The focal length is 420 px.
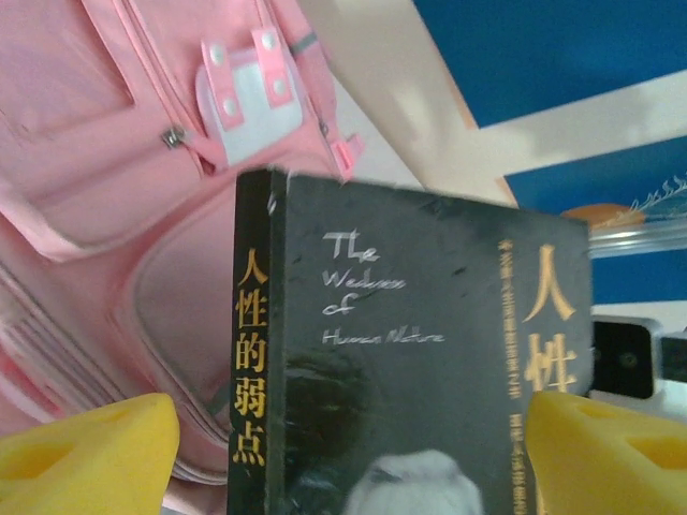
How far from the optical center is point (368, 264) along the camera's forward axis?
0.123m

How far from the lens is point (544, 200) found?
29.02 inches

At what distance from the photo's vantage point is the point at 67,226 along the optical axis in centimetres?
18.3

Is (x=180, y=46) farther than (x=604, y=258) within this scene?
No

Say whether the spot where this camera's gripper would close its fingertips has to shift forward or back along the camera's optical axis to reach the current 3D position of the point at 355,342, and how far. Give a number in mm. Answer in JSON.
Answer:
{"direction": "forward", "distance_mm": 26}

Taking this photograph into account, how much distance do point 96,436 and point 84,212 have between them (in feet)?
0.493

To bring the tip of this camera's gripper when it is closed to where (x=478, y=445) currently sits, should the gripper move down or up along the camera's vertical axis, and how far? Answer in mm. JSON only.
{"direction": "down", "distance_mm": 27}

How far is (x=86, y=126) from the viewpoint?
0.669ft

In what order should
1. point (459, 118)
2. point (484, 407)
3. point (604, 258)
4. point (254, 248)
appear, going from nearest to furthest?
point (254, 248) < point (484, 407) < point (459, 118) < point (604, 258)

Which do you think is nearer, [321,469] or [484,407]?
[321,469]

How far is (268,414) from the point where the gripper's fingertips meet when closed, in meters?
0.024

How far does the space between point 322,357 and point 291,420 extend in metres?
0.018

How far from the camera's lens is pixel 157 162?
23.1 cm

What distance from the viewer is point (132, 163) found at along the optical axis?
218 mm

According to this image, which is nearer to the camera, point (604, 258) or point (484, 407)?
point (484, 407)

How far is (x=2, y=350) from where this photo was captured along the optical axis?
17.3cm

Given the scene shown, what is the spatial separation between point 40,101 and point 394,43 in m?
0.398

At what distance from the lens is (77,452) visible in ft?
0.221

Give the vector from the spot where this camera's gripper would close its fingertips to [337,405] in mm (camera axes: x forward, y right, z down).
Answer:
(21, -3, 5)

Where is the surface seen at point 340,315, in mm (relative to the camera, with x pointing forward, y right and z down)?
(118, -1, 17)

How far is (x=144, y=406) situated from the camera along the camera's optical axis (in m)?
0.084

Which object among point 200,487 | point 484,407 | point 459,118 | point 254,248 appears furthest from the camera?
point 459,118

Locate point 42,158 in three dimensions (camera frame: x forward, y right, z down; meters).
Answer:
(0.182, -0.132, -0.043)

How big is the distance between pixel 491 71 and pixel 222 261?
419 millimetres

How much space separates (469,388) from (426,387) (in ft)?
0.059

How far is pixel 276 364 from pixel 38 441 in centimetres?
5.0

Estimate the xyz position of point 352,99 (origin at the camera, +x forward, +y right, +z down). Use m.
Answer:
(0.557, 0.011, -0.209)
